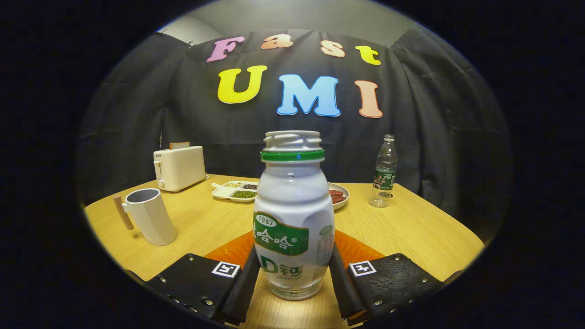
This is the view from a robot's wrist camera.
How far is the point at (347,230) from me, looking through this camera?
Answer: 27 centimetres.
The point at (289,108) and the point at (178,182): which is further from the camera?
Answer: The point at (289,108).
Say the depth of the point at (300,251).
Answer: 7 centimetres.
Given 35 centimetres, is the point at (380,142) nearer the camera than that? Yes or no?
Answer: No.
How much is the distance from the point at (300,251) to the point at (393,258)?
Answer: 6 centimetres.
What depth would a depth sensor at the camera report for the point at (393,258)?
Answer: 6 centimetres.
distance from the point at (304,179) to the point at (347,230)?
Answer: 26 centimetres.
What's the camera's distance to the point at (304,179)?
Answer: 8 centimetres.
